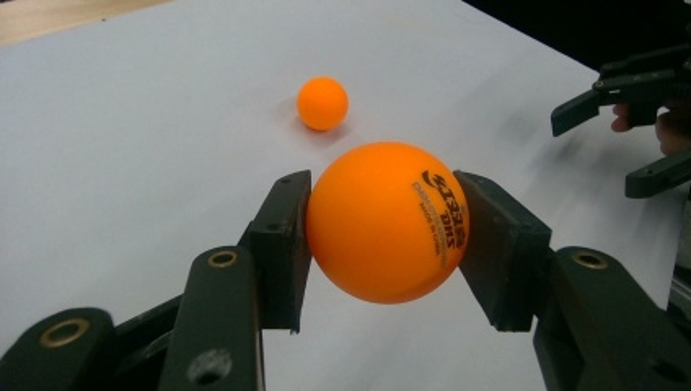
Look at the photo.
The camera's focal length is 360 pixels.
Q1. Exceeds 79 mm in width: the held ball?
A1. nope

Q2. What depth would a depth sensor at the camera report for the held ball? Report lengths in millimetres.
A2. 262

